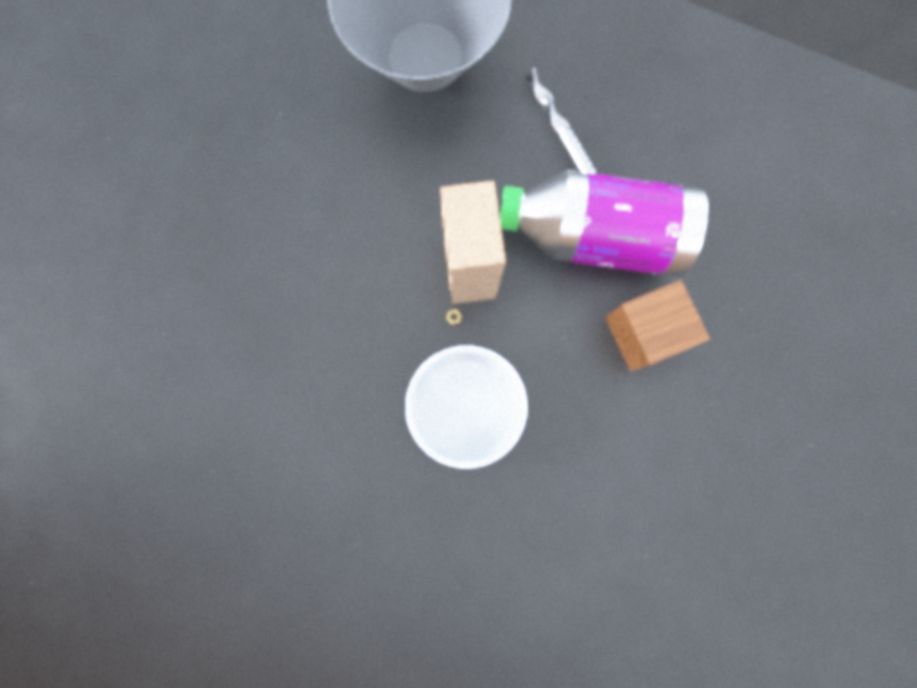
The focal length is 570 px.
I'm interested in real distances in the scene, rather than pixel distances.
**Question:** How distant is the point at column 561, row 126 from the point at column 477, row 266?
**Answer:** roughly 0.18 meters

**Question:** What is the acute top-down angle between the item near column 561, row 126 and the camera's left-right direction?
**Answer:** roughly 63°

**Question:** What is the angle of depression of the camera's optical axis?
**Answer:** roughly 82°

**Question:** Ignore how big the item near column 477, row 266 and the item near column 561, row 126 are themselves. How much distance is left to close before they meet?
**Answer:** roughly 0.09 meters

